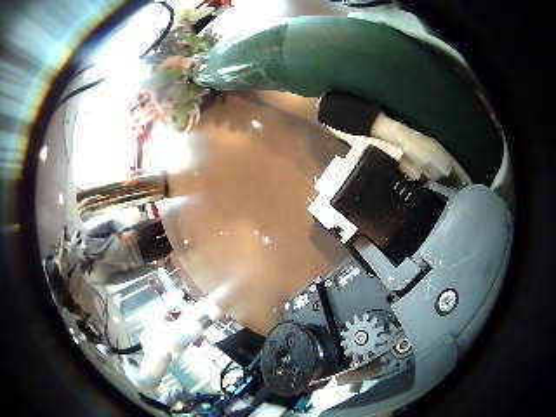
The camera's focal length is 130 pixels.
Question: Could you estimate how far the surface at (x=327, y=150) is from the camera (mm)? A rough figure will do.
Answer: 98 mm

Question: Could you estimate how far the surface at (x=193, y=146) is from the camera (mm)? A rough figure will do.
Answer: 195 mm

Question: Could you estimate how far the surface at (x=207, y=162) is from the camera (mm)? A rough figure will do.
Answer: 181 mm

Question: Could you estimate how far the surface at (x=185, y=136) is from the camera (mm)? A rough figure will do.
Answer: 208 mm

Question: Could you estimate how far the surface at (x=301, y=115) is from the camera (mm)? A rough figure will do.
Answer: 101 mm

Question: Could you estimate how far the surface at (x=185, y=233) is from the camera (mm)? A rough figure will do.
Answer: 300 mm

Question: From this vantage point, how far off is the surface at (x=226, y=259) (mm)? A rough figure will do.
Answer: 215 mm

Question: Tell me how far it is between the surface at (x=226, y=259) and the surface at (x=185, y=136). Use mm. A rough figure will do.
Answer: 250 mm

